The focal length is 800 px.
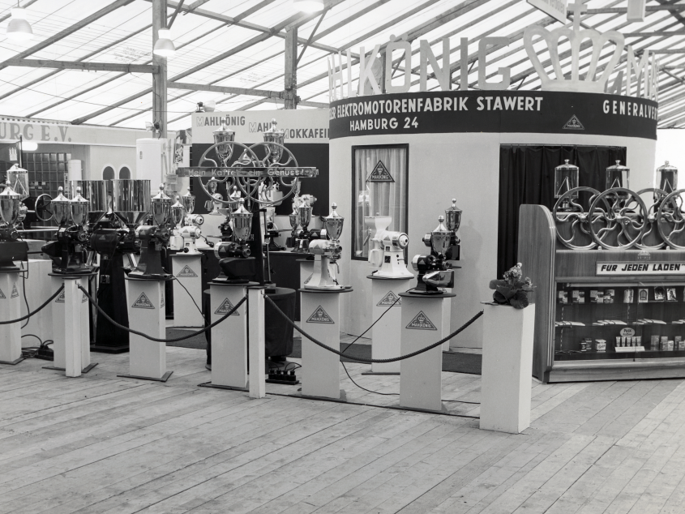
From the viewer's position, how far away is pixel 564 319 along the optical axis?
21.9ft

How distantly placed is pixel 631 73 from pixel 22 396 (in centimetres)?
651

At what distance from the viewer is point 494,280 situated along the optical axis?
5027 mm

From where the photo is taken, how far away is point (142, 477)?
4.20 meters

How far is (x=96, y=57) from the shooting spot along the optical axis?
1610 cm

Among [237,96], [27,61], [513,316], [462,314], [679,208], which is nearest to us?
[513,316]

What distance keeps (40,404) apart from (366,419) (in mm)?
2340

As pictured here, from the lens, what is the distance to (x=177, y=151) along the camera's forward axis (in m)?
12.3

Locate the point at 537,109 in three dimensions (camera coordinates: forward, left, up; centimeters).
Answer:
(775, -191, 144)

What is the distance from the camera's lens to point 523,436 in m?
4.99

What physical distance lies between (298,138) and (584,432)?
6.78 metres

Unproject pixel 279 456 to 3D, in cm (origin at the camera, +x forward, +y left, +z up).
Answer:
(458, 36, -114)

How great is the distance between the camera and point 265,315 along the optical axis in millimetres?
6499

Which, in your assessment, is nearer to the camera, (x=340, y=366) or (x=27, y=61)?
(x=340, y=366)

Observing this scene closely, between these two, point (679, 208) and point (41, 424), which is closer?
point (41, 424)

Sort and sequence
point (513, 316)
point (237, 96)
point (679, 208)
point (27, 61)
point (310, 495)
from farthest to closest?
point (237, 96)
point (27, 61)
point (679, 208)
point (513, 316)
point (310, 495)

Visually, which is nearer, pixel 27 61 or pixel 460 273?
pixel 460 273

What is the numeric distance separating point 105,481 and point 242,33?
13.9 m

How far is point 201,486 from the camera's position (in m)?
4.08

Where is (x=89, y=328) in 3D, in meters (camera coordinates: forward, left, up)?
(7.71, 2.45, -0.70)

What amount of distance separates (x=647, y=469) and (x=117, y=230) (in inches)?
199

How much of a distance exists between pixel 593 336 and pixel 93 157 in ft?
54.9

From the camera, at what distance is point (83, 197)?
717 centimetres
